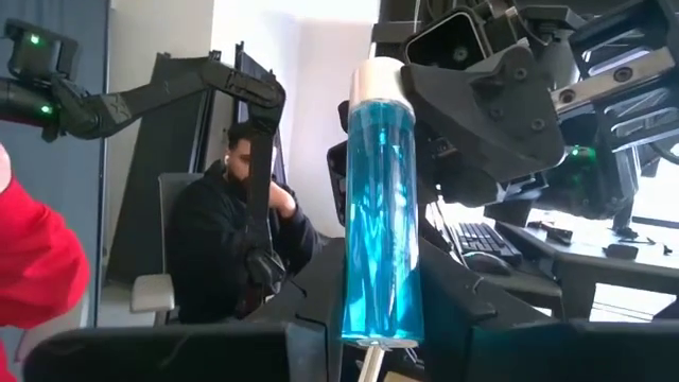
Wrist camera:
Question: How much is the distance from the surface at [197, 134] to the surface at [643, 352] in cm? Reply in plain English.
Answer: My estimate is 272.9 cm.

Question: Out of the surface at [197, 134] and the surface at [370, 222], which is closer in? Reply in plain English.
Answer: The surface at [370, 222], it seems.

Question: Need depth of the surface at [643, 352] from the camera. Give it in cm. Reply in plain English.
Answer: Maybe 3.5 cm.

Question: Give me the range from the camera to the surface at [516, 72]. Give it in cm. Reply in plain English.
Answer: Maybe 14.8 cm.

